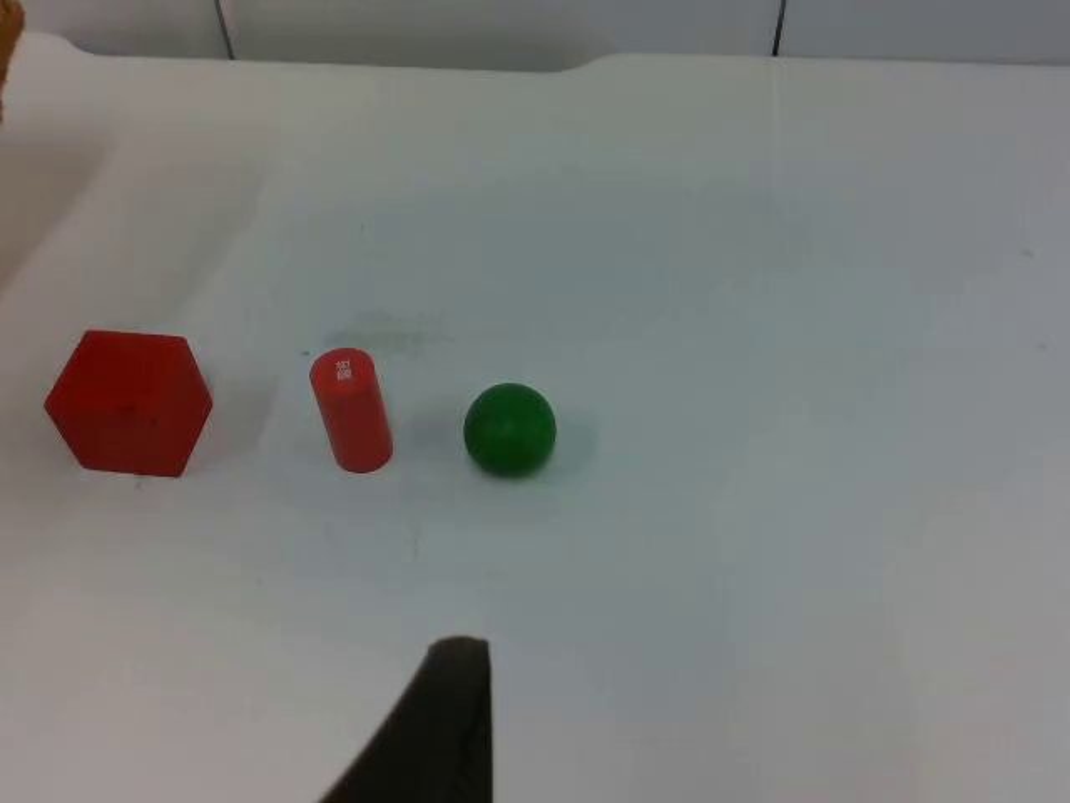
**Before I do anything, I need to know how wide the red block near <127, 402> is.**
Probably around 2.9 in.

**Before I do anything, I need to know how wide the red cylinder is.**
Probably around 1.1 in.

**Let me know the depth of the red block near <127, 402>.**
Depth: 17.9 in.

